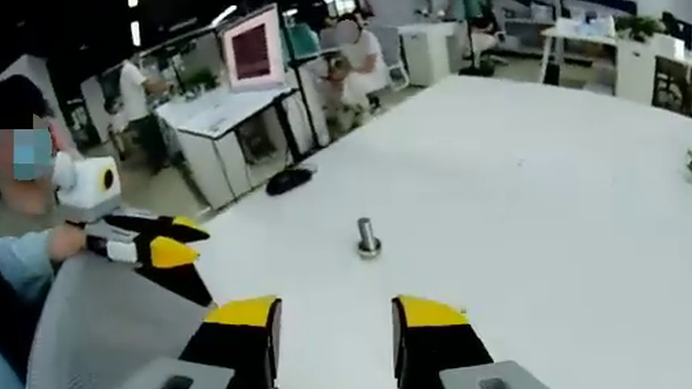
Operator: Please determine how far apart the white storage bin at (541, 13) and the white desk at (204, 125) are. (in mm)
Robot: 5505
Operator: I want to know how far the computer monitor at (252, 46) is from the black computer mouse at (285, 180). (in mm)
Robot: 461
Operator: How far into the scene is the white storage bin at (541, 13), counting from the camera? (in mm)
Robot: 3469
